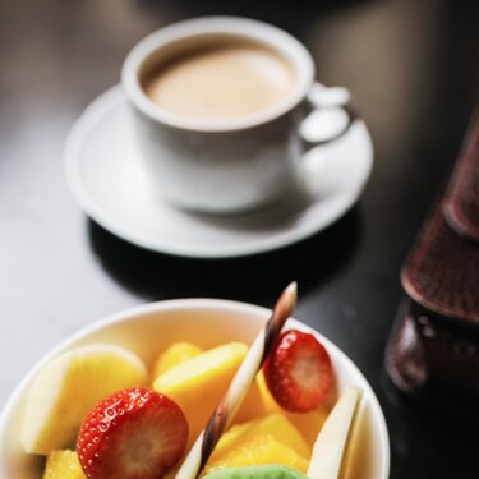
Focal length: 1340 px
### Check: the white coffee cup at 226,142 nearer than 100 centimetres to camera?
yes

